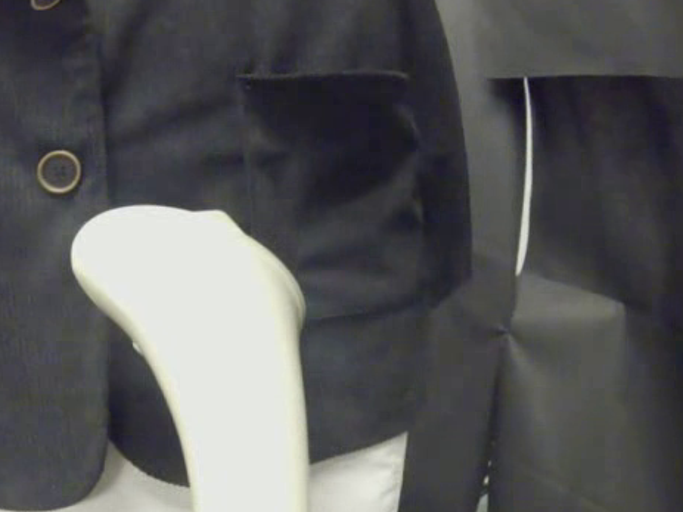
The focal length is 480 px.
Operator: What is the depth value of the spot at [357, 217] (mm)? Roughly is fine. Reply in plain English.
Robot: Looks like 256 mm.
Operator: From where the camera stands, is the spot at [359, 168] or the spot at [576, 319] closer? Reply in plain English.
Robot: Closer: the spot at [359, 168]
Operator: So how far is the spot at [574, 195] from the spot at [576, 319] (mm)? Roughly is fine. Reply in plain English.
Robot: Approximately 253 mm.
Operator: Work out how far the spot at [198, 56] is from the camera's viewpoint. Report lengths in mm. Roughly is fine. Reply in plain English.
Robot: Somewhere near 225 mm.
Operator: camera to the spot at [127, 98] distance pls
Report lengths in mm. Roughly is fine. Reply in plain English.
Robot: Estimated at 216 mm.
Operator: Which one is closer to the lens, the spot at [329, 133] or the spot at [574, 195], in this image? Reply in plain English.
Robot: The spot at [329, 133] is closest.
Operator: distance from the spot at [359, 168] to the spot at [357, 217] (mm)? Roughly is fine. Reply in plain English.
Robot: It comes to 31 mm.
